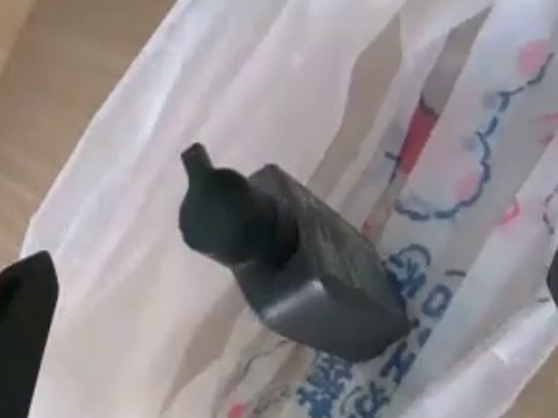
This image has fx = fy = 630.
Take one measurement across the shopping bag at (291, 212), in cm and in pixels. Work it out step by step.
Actual size ~ 20.0 cm
Edges: (118, 85), (523, 382)
Size in the image = sqrt((523 - 118)**2 + (382 - 85)**2) = 502 px
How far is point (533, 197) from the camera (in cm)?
29.1
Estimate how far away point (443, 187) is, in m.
0.32
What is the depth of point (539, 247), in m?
0.28
